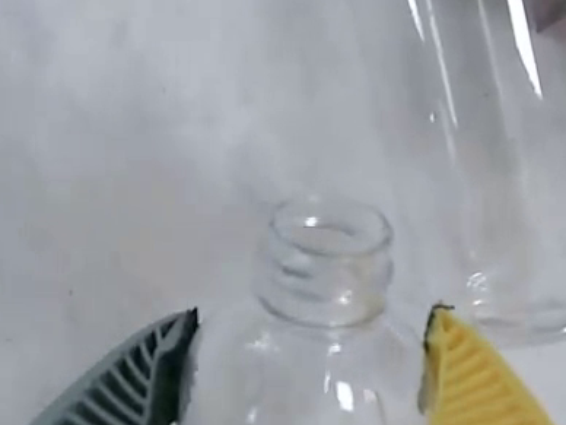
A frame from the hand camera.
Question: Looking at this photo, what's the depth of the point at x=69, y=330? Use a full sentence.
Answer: In this image, the depth of the point at x=69, y=330 is roughly 162 mm.

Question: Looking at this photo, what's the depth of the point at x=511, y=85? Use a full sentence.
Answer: In this image, the depth of the point at x=511, y=85 is roughly 158 mm.

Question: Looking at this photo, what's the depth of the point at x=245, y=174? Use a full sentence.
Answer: In this image, the depth of the point at x=245, y=174 is roughly 160 mm.

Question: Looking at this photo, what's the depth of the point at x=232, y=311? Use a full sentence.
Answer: In this image, the depth of the point at x=232, y=311 is roughly 157 mm.

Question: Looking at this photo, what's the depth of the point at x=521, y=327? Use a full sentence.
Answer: In this image, the depth of the point at x=521, y=327 is roughly 157 mm.

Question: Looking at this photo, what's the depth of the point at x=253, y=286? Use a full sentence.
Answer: In this image, the depth of the point at x=253, y=286 is roughly 157 mm.

